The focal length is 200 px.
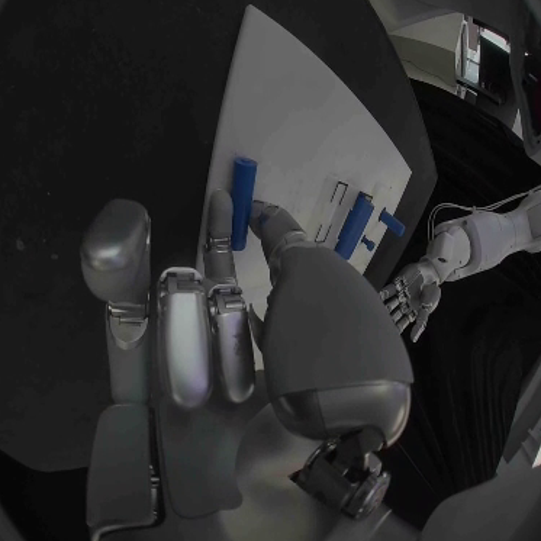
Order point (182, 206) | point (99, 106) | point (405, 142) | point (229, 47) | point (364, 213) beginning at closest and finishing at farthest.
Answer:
1. point (99, 106)
2. point (229, 47)
3. point (182, 206)
4. point (364, 213)
5. point (405, 142)

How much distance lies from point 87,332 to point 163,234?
0.291 ft

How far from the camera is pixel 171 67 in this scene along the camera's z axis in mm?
66

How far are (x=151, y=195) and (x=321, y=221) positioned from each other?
6.29 inches

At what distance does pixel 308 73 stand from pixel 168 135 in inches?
3.93

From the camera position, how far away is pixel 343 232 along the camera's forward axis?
0.688ft

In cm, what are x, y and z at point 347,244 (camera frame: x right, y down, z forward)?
(8.8, -2.3, 21.3)

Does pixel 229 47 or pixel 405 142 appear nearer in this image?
pixel 229 47

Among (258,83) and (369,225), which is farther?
(369,225)

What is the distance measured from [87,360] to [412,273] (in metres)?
0.519

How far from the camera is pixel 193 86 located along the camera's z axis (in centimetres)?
7.7

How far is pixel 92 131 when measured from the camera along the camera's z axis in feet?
0.188

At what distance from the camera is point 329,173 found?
17.3cm

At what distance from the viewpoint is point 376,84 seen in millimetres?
153

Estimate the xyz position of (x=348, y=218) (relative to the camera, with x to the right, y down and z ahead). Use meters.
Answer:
(0.086, -0.045, 0.202)

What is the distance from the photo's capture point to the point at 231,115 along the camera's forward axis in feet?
0.315

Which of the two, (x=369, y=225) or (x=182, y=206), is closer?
(x=182, y=206)

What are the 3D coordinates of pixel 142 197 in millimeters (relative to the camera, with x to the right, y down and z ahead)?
(-70, -32, 90)

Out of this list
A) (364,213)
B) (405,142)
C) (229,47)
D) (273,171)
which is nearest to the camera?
(229,47)

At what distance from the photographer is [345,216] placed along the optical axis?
0.663ft

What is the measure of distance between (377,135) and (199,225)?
0.709ft

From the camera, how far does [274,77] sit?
0.098 meters

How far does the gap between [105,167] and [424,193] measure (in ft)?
2.374
